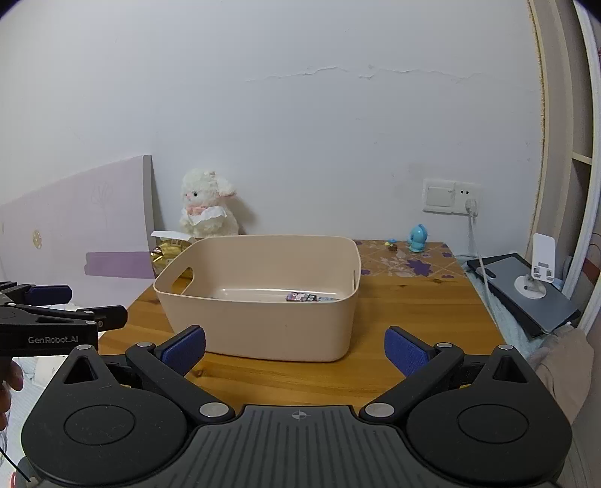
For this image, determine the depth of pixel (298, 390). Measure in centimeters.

34.6 cm

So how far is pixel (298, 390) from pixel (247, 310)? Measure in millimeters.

128 mm

